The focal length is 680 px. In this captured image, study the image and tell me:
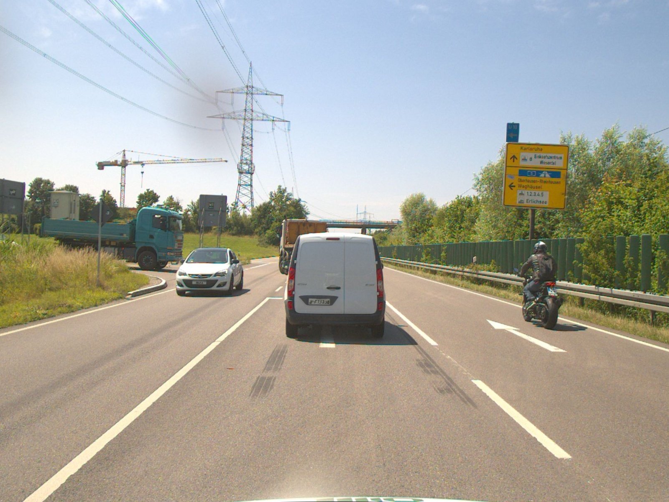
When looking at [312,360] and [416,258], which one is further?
[416,258]

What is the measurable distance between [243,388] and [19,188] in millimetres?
31157

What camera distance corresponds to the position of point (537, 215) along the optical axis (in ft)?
99.4

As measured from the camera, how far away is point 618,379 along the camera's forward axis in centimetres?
828

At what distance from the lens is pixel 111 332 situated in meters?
12.0

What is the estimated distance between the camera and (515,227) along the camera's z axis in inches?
1317

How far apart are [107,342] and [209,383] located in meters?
3.91

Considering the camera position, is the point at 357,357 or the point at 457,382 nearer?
the point at 457,382

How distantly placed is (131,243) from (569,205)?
24.4 meters

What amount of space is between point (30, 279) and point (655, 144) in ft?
76.7

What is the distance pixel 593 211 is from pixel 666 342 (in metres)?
12.9

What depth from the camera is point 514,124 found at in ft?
90.5

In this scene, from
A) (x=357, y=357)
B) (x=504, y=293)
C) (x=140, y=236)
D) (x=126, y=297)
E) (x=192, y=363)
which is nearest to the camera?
(x=192, y=363)

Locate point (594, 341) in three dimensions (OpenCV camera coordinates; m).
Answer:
(4.50, 1.50, 11.69)

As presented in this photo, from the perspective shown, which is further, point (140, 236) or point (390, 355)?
point (140, 236)

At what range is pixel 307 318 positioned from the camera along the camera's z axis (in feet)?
36.8

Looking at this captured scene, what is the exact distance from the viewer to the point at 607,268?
16298mm

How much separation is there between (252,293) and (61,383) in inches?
590

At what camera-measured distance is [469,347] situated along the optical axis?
10.8 metres

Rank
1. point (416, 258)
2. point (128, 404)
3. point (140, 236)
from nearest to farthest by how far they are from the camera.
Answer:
point (128, 404)
point (140, 236)
point (416, 258)

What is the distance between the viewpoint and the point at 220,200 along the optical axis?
57031 mm

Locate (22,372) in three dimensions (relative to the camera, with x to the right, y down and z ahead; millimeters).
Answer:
(-3840, 1419, 8311)

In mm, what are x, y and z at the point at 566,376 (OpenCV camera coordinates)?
(2872, 1479, 8358)
